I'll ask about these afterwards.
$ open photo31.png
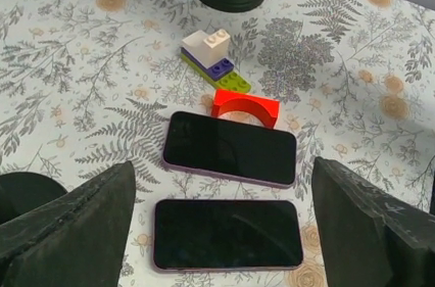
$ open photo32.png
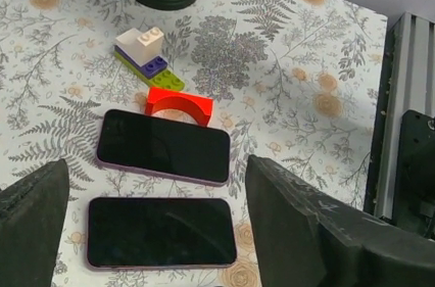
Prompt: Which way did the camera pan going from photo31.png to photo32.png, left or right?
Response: Right

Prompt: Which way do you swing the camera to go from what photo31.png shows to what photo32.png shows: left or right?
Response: Right

